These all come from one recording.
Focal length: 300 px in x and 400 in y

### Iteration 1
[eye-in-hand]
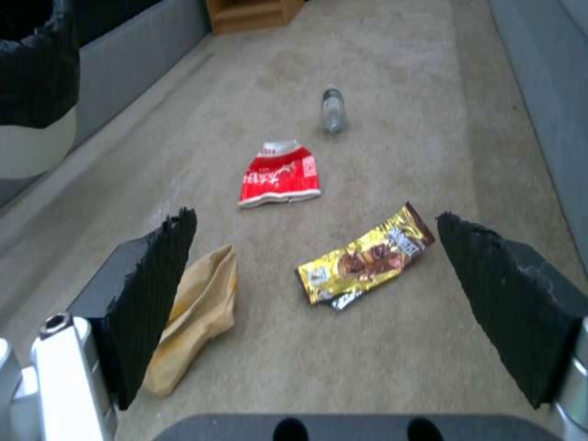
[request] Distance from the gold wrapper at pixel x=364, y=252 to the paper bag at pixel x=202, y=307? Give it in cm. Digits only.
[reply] 24.6
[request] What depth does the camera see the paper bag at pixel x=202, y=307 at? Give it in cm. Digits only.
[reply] 40.9
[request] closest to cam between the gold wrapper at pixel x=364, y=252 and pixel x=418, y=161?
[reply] gold wrapper at pixel x=364, y=252

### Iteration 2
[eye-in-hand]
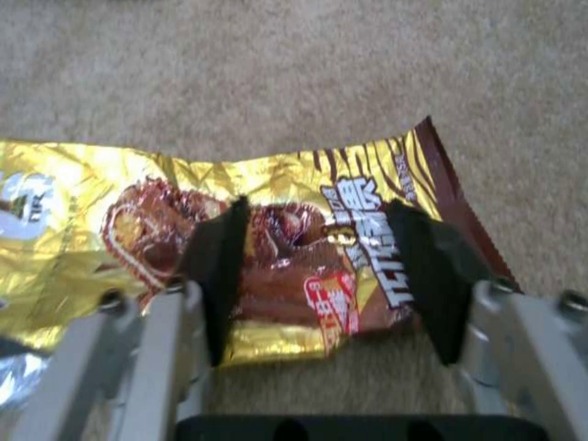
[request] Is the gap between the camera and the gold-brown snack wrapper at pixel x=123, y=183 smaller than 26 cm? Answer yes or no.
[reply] Yes
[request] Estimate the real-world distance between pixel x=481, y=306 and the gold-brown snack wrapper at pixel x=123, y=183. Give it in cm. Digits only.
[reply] 13.4
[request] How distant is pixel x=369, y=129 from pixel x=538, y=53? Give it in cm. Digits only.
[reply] 10.7
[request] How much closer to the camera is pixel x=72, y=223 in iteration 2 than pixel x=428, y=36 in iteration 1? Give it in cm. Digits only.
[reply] 86.4
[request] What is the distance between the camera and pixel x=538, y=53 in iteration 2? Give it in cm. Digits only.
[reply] 16.4

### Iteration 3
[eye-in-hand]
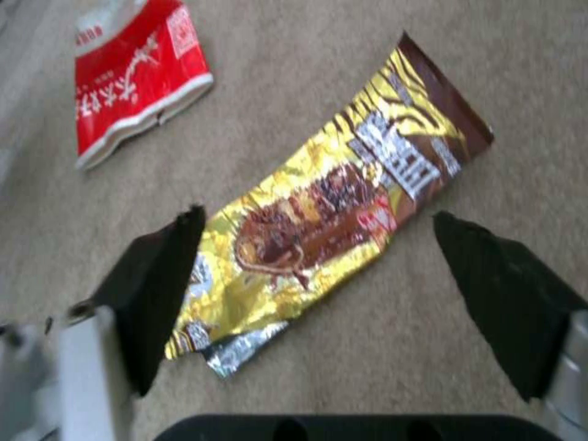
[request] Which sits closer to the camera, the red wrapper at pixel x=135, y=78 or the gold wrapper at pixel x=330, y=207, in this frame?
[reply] gold wrapper
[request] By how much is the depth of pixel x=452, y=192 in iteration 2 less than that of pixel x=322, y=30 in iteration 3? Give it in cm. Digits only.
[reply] 12.0
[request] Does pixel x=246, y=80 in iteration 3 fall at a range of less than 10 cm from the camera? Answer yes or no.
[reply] No
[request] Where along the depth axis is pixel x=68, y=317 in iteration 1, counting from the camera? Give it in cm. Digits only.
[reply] 6.6
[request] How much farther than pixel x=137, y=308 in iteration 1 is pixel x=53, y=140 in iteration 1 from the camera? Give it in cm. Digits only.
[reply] 44.9
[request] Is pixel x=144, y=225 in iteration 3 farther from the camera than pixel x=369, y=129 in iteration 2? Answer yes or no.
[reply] Yes
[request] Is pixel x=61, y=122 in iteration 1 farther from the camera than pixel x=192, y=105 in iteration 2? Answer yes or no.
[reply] Yes
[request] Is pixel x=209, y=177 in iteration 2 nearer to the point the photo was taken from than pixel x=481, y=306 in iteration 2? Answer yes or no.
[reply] No
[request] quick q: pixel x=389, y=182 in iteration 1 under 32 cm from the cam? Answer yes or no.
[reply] No
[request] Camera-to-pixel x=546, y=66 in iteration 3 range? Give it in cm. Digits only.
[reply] 15.8
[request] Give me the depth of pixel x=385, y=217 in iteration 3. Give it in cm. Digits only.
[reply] 15.4
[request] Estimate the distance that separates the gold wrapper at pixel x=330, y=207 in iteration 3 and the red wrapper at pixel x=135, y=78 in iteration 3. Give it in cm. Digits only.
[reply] 24.1
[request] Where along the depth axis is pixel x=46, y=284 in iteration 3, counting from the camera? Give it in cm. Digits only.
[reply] 26.3
